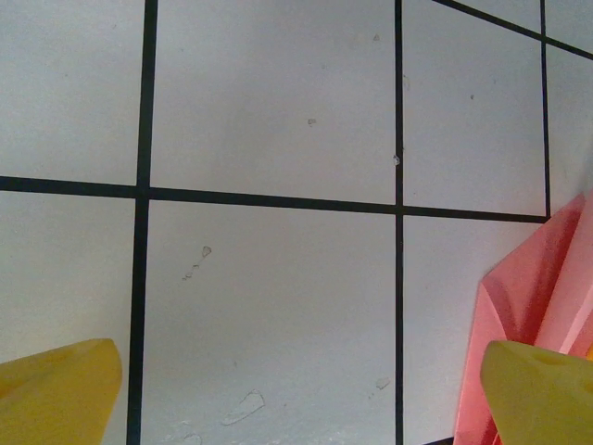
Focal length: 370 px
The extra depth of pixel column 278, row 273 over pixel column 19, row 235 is 0.030 meters.
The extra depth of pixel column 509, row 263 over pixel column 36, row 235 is 0.077 meters.
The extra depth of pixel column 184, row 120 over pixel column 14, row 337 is 0.021 meters.
